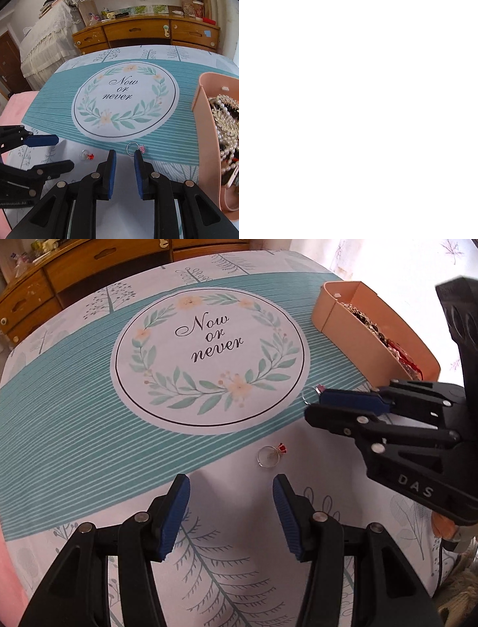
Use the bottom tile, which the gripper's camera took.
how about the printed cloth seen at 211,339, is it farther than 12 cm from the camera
yep
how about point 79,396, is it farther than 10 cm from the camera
yep
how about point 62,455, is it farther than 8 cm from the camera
yep
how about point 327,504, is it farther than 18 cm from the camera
nope
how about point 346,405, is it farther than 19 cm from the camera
nope
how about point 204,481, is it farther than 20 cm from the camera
nope
